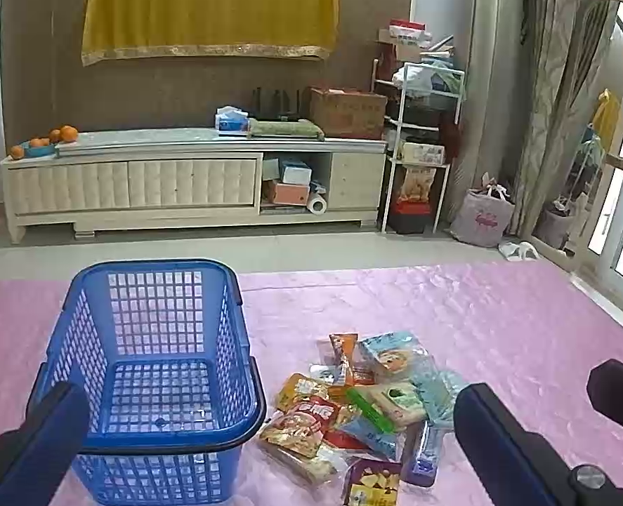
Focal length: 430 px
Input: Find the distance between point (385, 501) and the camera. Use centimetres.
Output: 35.1 centimetres
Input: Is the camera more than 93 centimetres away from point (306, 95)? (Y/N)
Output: Y
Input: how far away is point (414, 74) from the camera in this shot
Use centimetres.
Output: 178.3 centimetres
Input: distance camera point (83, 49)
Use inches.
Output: 61.2 inches
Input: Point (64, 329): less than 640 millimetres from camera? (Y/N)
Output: Y
